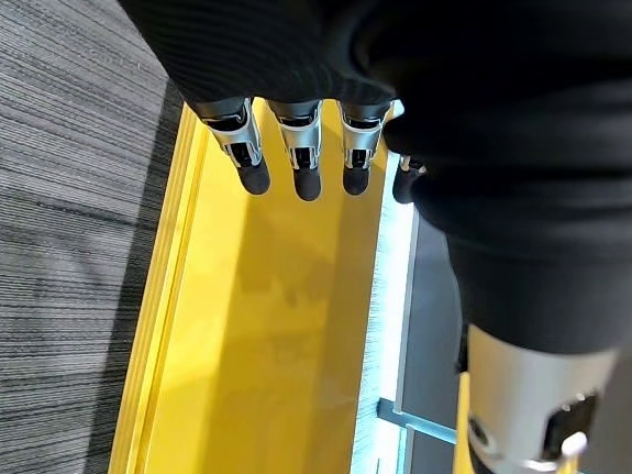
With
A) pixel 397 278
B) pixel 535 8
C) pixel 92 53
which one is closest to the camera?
pixel 535 8

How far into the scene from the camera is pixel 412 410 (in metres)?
0.874

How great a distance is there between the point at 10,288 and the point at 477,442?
505mm

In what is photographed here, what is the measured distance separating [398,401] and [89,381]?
744 millimetres

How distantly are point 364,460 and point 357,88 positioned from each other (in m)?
0.967

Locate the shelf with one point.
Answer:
(263, 344)

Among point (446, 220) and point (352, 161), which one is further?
point (352, 161)

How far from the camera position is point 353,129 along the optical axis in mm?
147

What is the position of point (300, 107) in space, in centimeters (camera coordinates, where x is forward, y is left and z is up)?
(13.4, 0.6, 4.8)

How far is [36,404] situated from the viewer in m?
0.409

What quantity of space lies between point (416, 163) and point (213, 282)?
0.303m

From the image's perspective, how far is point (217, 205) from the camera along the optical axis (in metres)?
0.393

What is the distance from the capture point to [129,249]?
1.634 ft

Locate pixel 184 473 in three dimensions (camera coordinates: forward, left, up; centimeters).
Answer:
(34.8, 13.9, -25.0)

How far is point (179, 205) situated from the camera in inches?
14.46

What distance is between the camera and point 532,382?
2.46 inches

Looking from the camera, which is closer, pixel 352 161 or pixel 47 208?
pixel 352 161

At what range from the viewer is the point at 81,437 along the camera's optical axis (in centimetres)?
44.0
